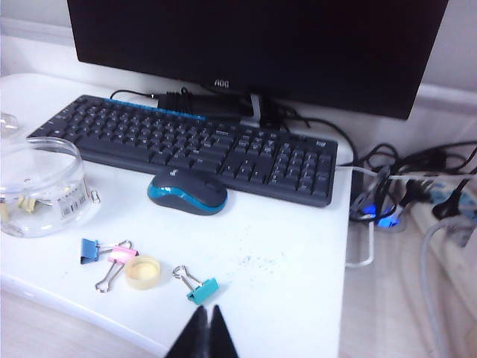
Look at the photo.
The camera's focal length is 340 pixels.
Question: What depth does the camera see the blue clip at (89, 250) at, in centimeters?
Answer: 33.9 cm

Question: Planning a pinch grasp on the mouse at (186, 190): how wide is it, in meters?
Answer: 0.051 m

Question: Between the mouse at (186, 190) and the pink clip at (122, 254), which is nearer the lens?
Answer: The pink clip

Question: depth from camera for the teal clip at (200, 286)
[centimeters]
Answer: 30.4 cm

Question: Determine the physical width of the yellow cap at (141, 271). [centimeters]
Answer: 3.3 cm

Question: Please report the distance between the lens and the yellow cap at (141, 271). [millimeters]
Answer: 324 mm

